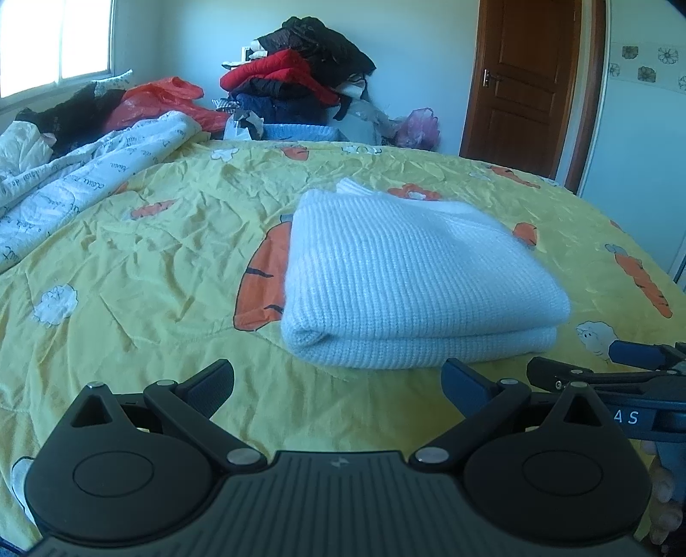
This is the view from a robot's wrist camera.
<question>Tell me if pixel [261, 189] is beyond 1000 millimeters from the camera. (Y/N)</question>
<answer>N</answer>
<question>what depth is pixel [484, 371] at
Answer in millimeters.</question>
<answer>about 224 millimeters</answer>
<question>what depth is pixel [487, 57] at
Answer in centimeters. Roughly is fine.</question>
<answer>about 174 centimeters</answer>
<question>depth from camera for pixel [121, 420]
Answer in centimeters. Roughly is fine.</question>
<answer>about 6 centimeters</answer>
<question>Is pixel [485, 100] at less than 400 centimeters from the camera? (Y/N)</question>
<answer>Y</answer>
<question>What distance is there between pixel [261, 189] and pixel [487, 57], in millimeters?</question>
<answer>about 2345 millimeters</answer>
